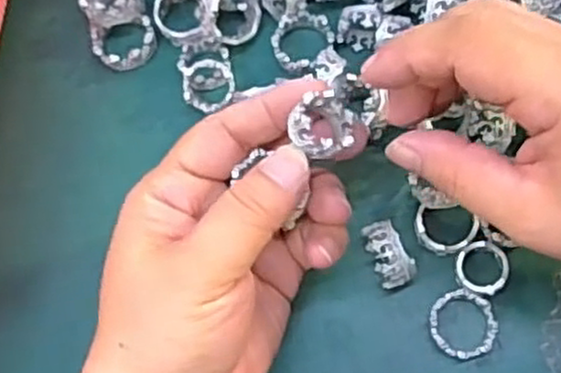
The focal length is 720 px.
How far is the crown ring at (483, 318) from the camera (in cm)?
30.0
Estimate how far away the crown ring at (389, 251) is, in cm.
30.1
